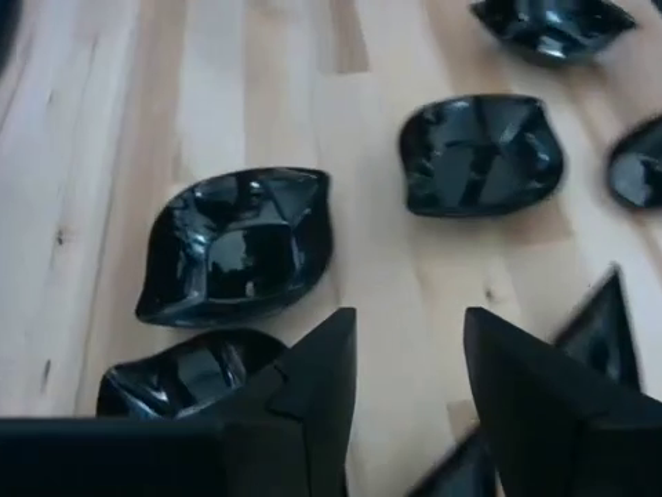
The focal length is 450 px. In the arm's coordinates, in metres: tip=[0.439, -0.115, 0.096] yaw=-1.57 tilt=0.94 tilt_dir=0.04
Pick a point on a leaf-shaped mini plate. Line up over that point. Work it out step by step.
Leaf-shaped mini plate: at (659, 158)
Going straight down, the gripper lands at: (409, 427)
Error right in the picture ≈ 0.149 m
Error up in the picture ≈ 0.142 m
Picture right, in the arm's axes = (cos(yaw), sin(yaw)) = (cos(-1.57), sin(-1.57)) = (0.001, -1.000)
Picture up, in the arm's axes = (-sin(yaw), cos(yaw)) = (1.000, 0.001)
Move = error right * picture right + error up * picture up = 0.149 * (0.001, -1.000) + 0.142 * (1.000, 0.001) = (0.142, -0.149) m
Target = tip + move = (0.439, -0.115) + (0.142, -0.149) = (0.581, -0.264) m
Distance to move = sqrt(0.142^2 + (-0.149)^2) = 0.206 m
Lined up already (within 0.02 m)? 0.206 >= 0.02, so no
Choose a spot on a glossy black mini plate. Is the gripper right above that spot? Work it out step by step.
Glossy black mini plate: at (482, 152)
Going straight down, the gripper lands at: (409, 427)
Error right in the picture ≈ 0.046 m
Error up in the picture ≈ 0.138 m
Picture right, in the arm's axes = (cos(yaw), sin(yaw)) = (cos(-1.57), sin(-1.57)) = (0.001, -1.000)
Picture up, in the arm's axes = (-sin(yaw), cos(yaw)) = (1.000, 0.001)
Move = error right * picture right + error up * picture up = 0.046 * (0.001, -1.000) + 0.138 * (1.000, 0.001) = (0.138, -0.046) m
Target = tip + move = (0.439, -0.115) + (0.138, -0.046) = (0.577, -0.161) m
Distance to move = sqrt(0.138^2 + (-0.046)^2) = 0.145 m
Lined up (within 0.02 m)? 0.145 >= 0.02, so no
